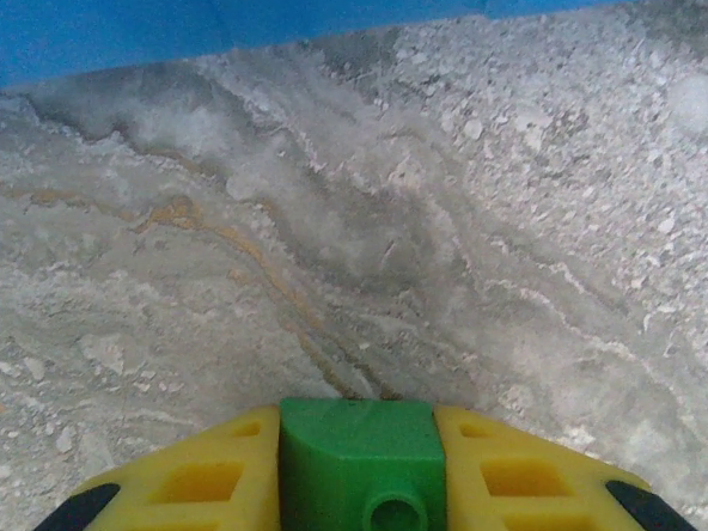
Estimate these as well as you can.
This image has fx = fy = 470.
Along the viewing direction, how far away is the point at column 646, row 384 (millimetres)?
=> 100
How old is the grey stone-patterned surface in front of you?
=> I can't tell how old the surface is from a photo.
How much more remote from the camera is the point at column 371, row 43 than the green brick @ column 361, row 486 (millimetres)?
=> 29
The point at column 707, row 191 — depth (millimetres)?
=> 99
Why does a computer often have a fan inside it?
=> The fan moves air to keep the computer's parts from overheating.
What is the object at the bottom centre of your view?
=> A green block
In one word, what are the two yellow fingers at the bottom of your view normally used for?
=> Gripping
